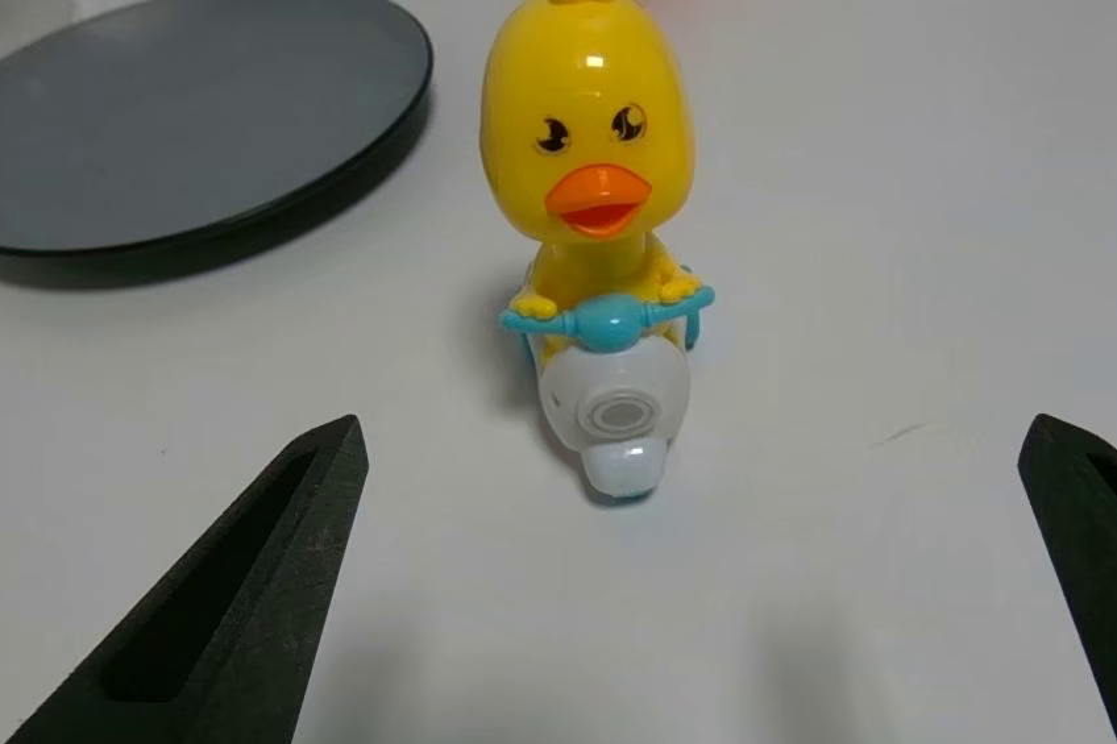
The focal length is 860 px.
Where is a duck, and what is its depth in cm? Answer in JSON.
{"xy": [589, 159], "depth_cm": 18.1}
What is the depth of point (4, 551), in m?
0.24
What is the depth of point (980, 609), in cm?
20.9
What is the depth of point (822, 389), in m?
0.26
